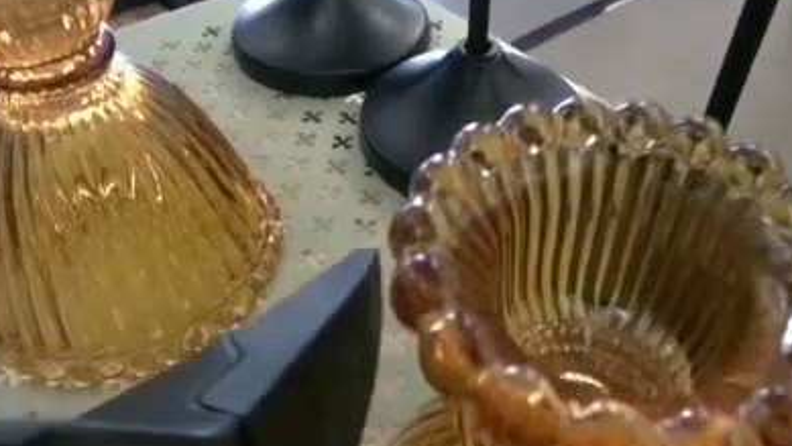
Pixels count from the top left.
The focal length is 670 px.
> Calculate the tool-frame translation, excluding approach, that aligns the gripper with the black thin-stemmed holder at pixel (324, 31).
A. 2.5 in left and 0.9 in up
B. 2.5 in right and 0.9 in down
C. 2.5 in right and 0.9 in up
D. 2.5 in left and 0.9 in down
A
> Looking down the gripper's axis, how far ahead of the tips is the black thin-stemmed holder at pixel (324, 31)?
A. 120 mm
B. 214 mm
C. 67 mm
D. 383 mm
A
